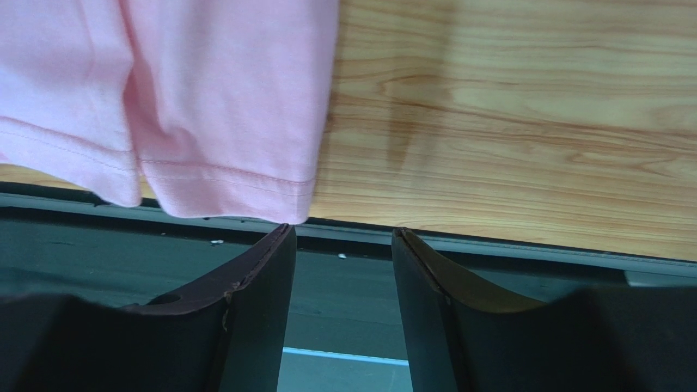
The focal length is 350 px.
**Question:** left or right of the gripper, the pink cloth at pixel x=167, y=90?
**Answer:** Left

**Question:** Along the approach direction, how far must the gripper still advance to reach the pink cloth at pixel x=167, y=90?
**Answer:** Around 3.0 centimeters

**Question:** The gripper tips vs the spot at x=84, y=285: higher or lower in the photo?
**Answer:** Higher

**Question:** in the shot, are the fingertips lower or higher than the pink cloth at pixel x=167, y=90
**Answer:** Lower

